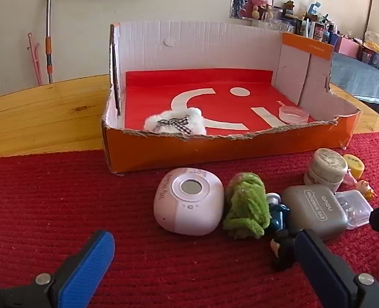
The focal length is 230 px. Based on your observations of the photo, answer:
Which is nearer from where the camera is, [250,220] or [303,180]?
[250,220]

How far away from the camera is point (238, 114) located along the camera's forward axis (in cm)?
28.7

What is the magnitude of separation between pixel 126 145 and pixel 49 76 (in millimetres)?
1222

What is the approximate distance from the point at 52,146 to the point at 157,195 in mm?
160

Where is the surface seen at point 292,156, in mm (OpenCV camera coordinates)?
(106, 2, 218)

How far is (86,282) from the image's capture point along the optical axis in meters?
0.07

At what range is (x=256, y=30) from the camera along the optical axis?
1.089ft

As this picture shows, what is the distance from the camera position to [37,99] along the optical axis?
0.34 m

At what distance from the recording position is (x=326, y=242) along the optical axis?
0.444ft

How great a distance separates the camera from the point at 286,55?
342mm

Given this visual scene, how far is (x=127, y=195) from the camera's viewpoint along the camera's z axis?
168 millimetres

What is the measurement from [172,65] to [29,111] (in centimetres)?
24.6

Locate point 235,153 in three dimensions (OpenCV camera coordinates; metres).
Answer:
(0.040, -0.001, 0.196)

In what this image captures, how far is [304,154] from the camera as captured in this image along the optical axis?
0.736 feet

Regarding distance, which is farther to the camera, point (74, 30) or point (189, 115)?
point (74, 30)

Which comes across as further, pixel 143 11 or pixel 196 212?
pixel 143 11

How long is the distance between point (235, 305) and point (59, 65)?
1414mm
